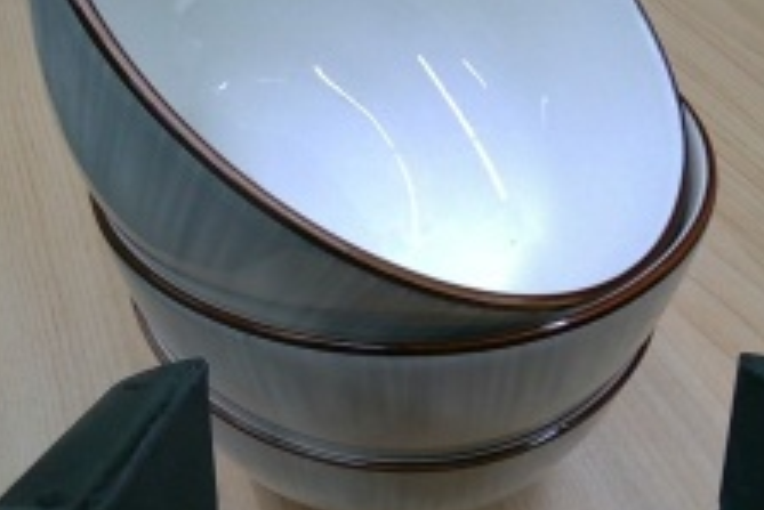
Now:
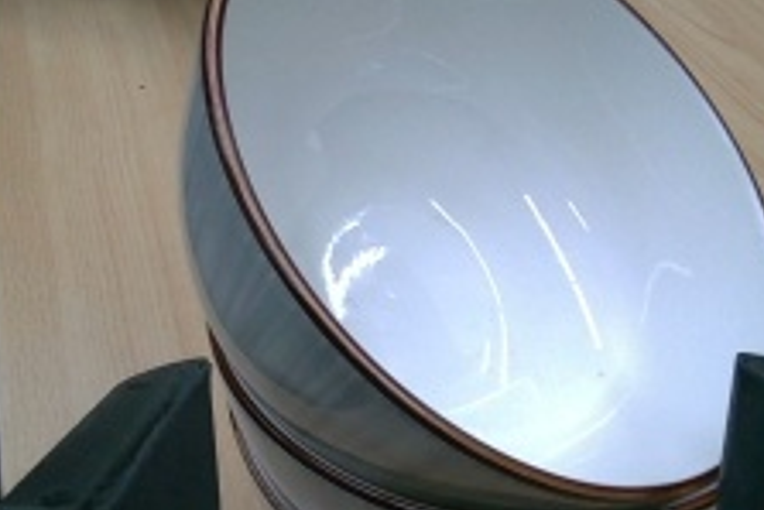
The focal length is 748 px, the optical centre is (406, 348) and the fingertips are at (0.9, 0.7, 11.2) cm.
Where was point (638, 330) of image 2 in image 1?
[544, 185]
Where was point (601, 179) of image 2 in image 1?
[501, 39]
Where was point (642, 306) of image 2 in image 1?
[547, 162]
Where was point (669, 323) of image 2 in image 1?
[575, 177]
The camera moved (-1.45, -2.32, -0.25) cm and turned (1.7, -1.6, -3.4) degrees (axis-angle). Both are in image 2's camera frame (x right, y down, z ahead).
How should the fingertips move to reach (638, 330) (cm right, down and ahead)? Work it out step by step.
Match in image 1: (544, 185)
Lens distortion: small
Corrected for the turn = (544, 185) rotated by (-1.7, 1.6, 3.4) degrees = (574, 216)
Shift in y = 216 - 330 = -114 px
Pixels from centre = 216 - 348 = -132 px
Depth = (focal length * move down - pixels from centre * move ahead) / shift = (748 * (-2.32) - (-132) * (-0.25)) / (-114) = (-1735.36 - 33) / (-114) = -1768.36 / (-114) = 15.5 cm
Right of the camera = (x - centre x) * depth / focal length = (638 - 406) * 15.5 / 748 = 4.8 cm
Down from the camera = (y - centre y) * depth / focal length = (330 - 348) * 15.5 / 748 = -0.4 cm
From the fingertips = (right, down, depth) - fingertips = (4.8, -0.4, 15.5) - (0.9, 0.7, 11.2) = (3.9, -1.1, 4.3) cm
Between the fingers? no
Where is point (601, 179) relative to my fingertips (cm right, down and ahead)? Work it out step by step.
Match in image 1: (501, 39)
Lens distortion: small
Corrected for the turn = (501, 39) rotated by (-1.7, 1.6, 3.4) degrees = (538, 70)
Shift in y = 70 - 179 = -109 px
Pixels from centre = 70 - 348 = -278 px
Depth = (focal length * move down - pixels from centre * move ahead) / shift = (748 * (-2.32) - (-278) * (-0.25)) / (-109) = (-1735.36 - 69.5) / (-109) = -1804.86 / (-109) = 16.6 cm
Right of the camera = (x - centre x) * depth / focal length = (601 - 406) * 16.6 / 748 = 4.3 cm
Down from the camera = (y - centre y) * depth / focal length = (179 - 348) * 16.6 / 748 = -3.8 cm
From the fingertips = (right, down, depth) - fingertips = (4.3, -3.8, 16.6) - (0.9, 0.7, 11.2) = (3.4, -4.5, 5.4) cm
Between the fingers? no
